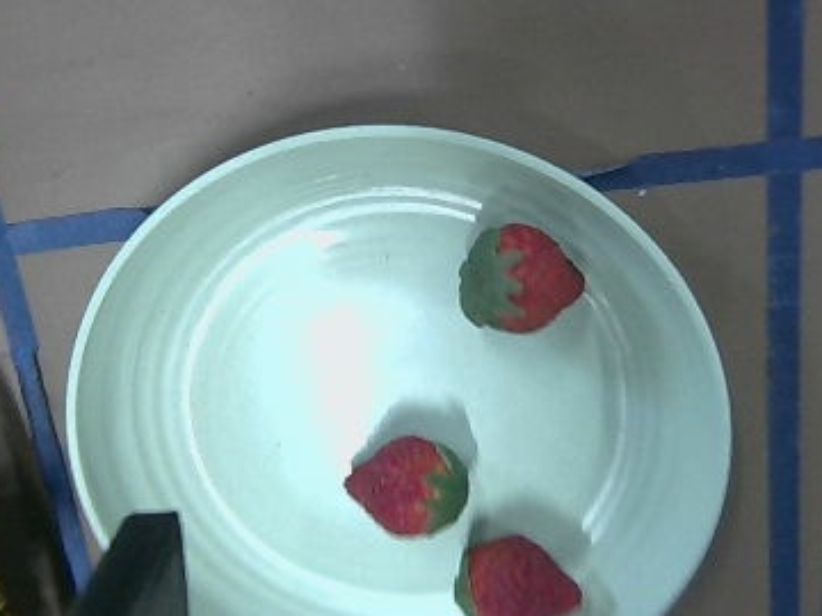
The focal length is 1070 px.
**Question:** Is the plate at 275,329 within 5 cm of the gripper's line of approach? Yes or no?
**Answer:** no

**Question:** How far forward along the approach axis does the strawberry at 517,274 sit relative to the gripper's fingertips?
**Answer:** 13.2 cm

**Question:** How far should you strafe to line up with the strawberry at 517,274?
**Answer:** 1.0 cm right

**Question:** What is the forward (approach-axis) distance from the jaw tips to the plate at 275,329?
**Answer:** 16.8 cm

